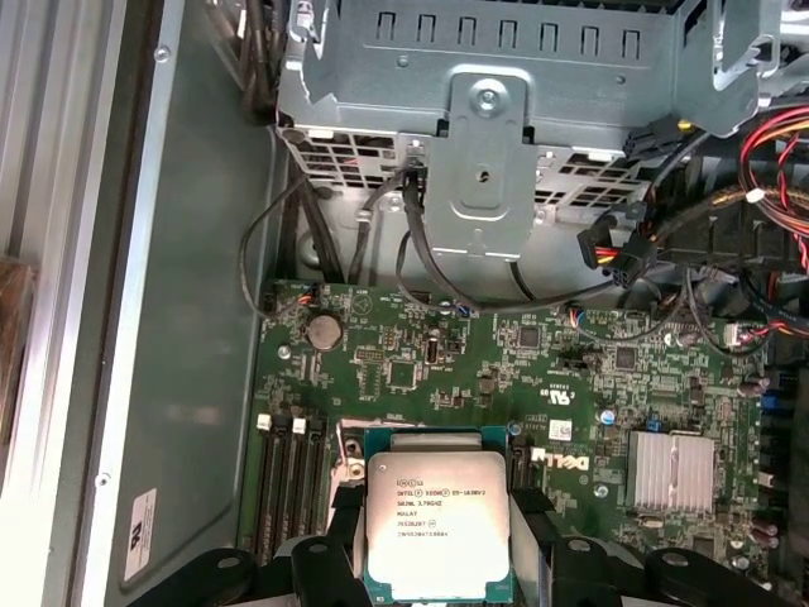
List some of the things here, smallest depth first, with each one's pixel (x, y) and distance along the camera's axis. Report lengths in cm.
1. black cable: [695, 139]; 21.2 cm
2. black cable connector: [638, 254]; 21.5 cm
3. black cable connector: [661, 137]; 21.5 cm
4. black cable: [770, 310]; 25.0 cm
5. black cable connector: [598, 235]; 26.4 cm
6. silver heatsink: [666, 472]; 28.3 cm
7. black memory slot: [293, 472]; 29.2 cm
8. black cable: [711, 342]; 29.3 cm
9. black memory slot: [276, 455]; 29.5 cm
10. black memory slot: [311, 465]; 29.5 cm
11. black cable: [298, 181]; 29.6 cm
12. green motherboard: [571, 404]; 29.7 cm
13. black cable: [329, 259]; 31.7 cm
14. black cable: [354, 272]; 32.0 cm

